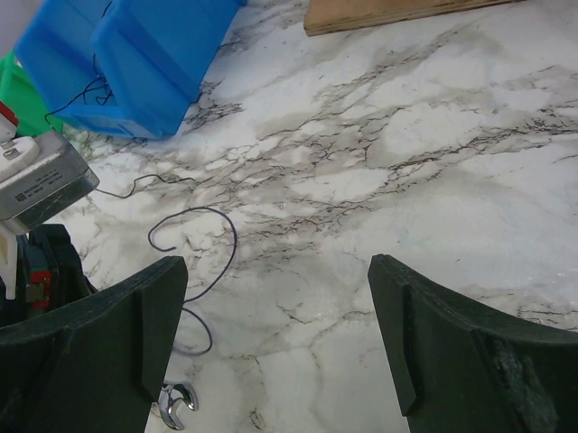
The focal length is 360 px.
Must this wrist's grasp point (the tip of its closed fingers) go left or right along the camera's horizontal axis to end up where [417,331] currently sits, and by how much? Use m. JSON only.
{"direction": "right", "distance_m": 0.040}

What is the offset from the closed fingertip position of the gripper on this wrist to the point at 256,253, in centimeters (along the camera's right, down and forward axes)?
(-2.1, 0.8, 12.7)

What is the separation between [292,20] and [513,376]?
38.4 centimetres

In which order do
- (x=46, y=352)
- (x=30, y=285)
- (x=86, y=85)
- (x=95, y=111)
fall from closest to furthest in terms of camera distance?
(x=46, y=352) → (x=30, y=285) → (x=95, y=111) → (x=86, y=85)

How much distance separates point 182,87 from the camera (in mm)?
359

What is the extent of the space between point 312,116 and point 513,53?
15.3 cm

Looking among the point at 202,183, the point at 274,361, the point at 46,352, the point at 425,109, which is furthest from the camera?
the point at 202,183

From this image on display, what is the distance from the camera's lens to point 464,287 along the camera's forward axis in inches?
8.13

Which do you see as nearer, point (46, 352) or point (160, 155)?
point (46, 352)

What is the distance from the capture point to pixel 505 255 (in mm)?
203

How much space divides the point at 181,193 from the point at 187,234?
0.146ft

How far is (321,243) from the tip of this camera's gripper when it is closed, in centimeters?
11.0

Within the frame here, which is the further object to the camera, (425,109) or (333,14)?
(333,14)

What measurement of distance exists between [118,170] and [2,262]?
0.255 meters

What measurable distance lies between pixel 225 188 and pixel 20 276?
0.575 ft

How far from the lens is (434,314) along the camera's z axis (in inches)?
3.30

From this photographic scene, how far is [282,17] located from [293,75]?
0.287ft

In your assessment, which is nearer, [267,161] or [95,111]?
[267,161]

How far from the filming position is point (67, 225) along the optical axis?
15.50 inches

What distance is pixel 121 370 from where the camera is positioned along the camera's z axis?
9.2 centimetres

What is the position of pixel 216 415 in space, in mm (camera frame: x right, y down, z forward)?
(-51, 135, 241)

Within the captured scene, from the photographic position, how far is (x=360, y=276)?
0.235 metres

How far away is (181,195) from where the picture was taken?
0.334 meters

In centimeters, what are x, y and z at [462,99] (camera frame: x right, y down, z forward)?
(12.2, -8.4, 25.0)

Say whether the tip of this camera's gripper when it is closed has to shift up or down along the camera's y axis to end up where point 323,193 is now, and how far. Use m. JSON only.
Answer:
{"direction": "up", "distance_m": 0.039}

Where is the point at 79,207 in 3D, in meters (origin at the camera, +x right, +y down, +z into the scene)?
(-0.240, -0.013, 0.398)

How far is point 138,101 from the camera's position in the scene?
31.8 centimetres
